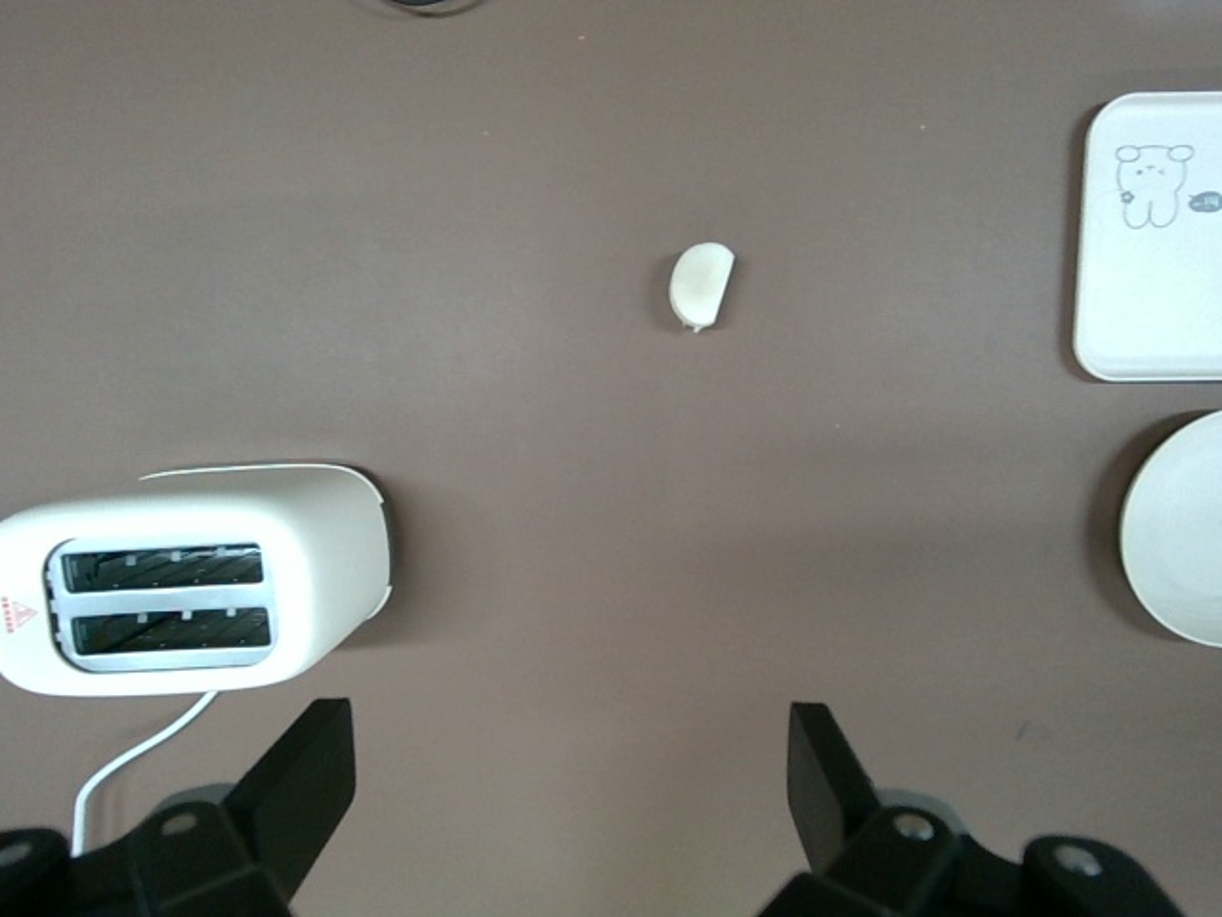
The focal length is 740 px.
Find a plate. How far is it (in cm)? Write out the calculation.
Position in the image: (1184, 526)
Edge pixels: (1170, 438), (1170, 629)
Span in pixels = 629 - 438 = 191 px
Actual span ≈ 15.7 cm
Depth = focal length · actual span / span in pixels = 740 · 15.7 / 191 = 60.8 cm
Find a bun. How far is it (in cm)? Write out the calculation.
Position in the image: (701, 285)
Edge pixels: (684, 326), (711, 243)
Span in pixels = √((711 - 684)² + (326 - 243)²) = 87 px
Actual span ≈ 6.8 cm
Depth = focal length · actual span / span in pixels = 740 · 6.8 / 87 = 57.8 cm
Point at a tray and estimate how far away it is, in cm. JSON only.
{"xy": [1156, 287], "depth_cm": 59.2}
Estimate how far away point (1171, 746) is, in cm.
64.1
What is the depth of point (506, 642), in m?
0.633
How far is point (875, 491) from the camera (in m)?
0.616
